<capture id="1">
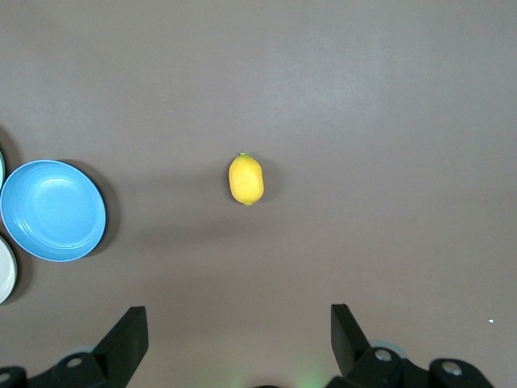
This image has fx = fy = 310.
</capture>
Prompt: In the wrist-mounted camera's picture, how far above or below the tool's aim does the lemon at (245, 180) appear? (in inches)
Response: up 1.6

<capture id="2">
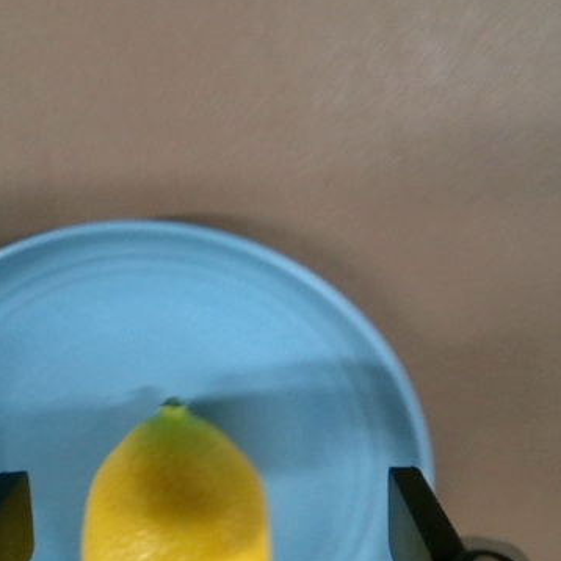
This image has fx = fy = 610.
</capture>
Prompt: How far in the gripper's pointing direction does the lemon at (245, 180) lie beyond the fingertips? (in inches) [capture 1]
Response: 15.0

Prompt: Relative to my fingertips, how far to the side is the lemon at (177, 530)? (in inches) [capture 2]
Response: left 0.4

